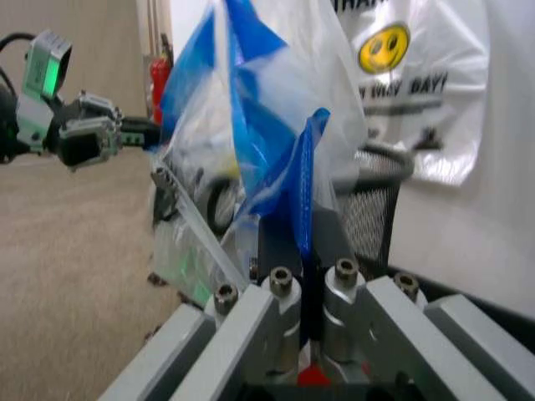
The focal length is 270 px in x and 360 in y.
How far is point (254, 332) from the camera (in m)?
0.07
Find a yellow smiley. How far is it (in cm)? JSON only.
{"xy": [383, 50], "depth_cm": 48.3}
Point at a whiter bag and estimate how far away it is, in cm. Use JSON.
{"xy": [422, 50], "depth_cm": 42.1}
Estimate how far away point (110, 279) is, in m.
0.63
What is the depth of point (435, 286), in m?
0.50
